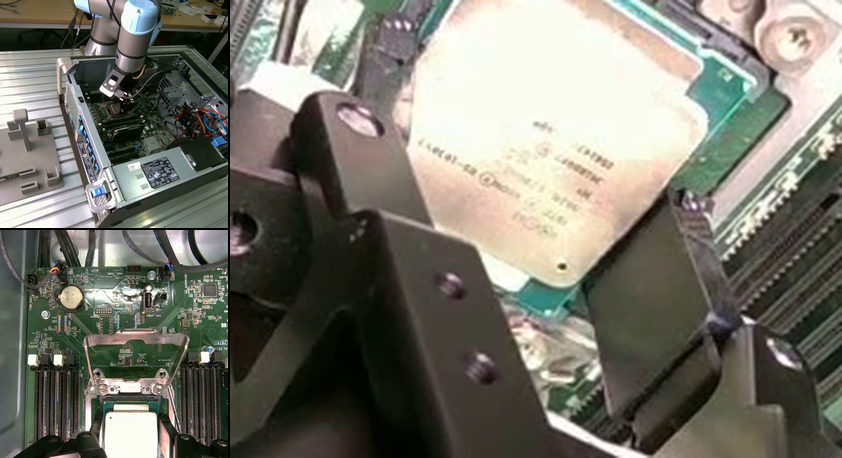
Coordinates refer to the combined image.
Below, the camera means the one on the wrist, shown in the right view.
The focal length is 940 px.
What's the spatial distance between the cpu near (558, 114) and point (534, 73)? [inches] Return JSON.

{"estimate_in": 0.3}

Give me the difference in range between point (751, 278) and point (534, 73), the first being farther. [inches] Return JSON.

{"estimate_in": 1.1}

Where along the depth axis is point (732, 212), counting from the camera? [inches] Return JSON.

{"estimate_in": 6.3}

